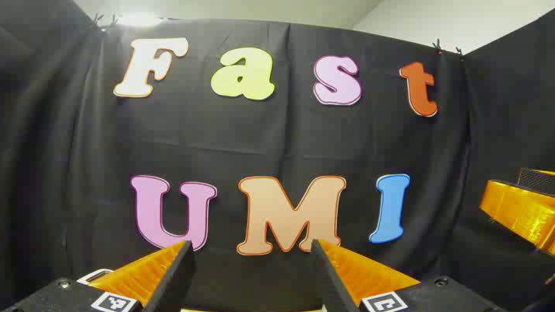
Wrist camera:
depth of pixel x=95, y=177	702 mm
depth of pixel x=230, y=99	796 mm
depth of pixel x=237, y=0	1619 mm
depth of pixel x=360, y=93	848 mm
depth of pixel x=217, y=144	769 mm
